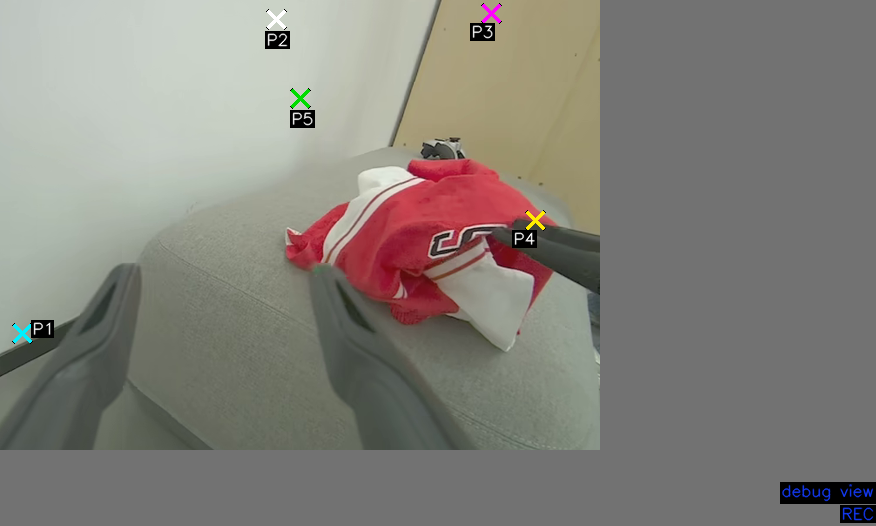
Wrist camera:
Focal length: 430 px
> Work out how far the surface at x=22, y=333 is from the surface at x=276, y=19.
870 millimeters
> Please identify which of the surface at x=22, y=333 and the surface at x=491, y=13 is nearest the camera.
the surface at x=22, y=333
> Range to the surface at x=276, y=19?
1000 millimeters
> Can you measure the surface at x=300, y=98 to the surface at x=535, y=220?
988 millimeters
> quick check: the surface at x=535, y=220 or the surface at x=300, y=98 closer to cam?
the surface at x=535, y=220
